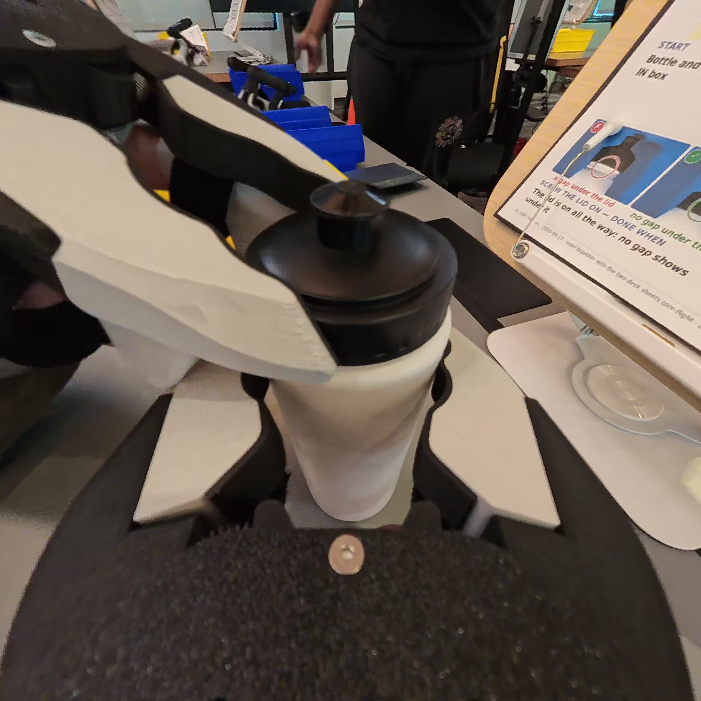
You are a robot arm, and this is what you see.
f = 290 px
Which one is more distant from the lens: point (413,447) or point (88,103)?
Point (413,447).
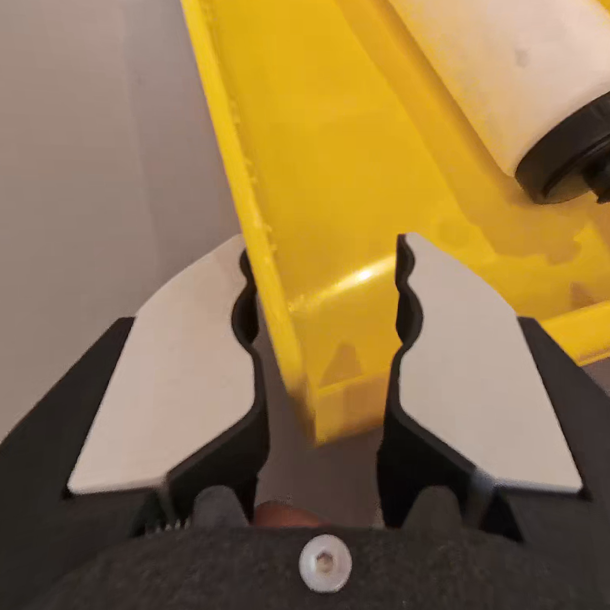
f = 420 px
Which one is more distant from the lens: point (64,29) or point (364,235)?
Point (64,29).
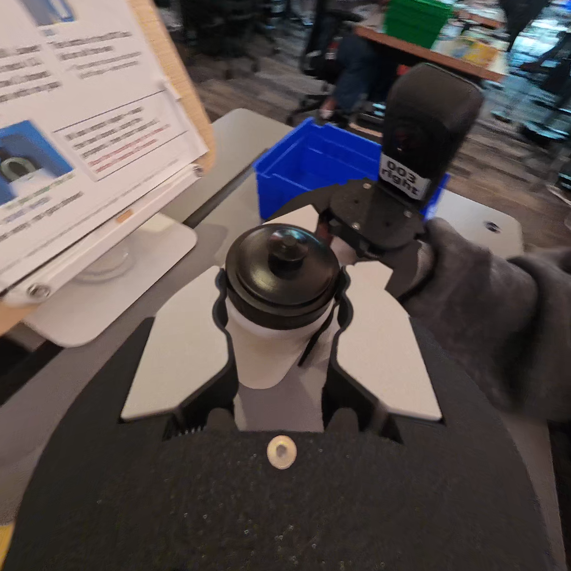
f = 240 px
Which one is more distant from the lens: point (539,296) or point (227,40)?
Point (227,40).
